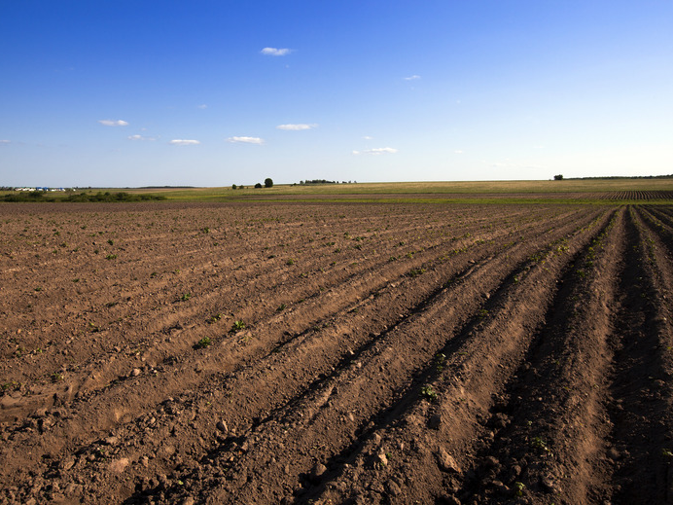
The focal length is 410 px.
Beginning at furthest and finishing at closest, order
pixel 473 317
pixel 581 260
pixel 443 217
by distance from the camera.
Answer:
pixel 443 217 → pixel 581 260 → pixel 473 317

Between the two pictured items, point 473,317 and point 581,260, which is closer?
point 473,317

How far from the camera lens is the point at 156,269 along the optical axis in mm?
13758

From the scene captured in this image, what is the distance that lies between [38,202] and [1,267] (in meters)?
56.4

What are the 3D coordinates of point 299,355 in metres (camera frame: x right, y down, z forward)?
(-0.67, 1.84, 7.26)

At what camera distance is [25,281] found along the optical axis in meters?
11.9

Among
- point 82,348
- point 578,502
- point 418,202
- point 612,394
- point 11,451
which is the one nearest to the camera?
point 578,502

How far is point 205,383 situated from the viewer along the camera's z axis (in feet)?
21.0

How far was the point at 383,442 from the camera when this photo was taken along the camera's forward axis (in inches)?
191

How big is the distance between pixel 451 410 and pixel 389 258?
10452 mm

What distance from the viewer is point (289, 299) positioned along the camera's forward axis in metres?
10.6

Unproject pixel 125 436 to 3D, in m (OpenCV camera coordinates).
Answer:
(-2.59, 2.26, 5.00)

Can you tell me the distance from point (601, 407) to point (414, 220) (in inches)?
1052

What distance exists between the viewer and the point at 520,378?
267 inches

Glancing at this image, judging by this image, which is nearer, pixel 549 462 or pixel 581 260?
pixel 549 462

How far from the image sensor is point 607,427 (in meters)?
5.25

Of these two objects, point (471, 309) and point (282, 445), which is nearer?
point (282, 445)

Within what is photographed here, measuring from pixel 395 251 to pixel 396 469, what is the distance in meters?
13.2

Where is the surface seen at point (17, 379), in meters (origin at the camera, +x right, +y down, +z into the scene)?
(-5.02, 2.01, 6.42)

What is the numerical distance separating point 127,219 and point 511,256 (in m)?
29.6

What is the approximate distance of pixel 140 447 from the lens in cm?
485

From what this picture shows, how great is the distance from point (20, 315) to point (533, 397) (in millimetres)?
10431

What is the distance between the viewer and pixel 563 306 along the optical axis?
398 inches
